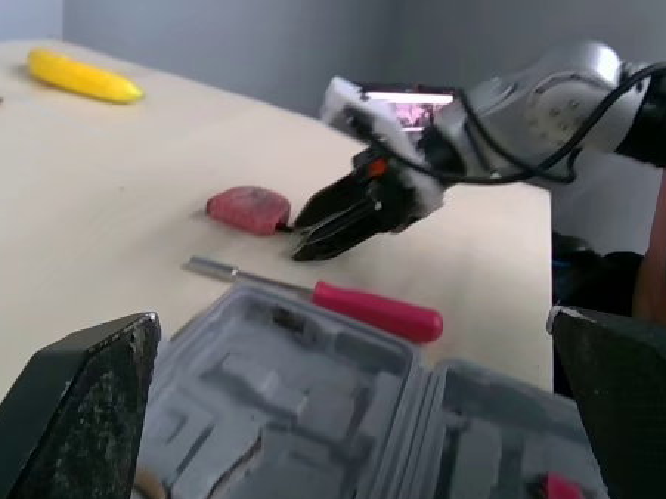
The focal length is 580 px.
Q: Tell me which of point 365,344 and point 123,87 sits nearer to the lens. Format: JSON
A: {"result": "point 365,344"}
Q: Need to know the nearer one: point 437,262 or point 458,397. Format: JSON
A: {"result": "point 458,397"}
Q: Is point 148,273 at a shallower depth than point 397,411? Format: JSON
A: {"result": false}
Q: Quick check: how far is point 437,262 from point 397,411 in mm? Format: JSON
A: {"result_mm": 216}
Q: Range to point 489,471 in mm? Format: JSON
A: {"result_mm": 266}
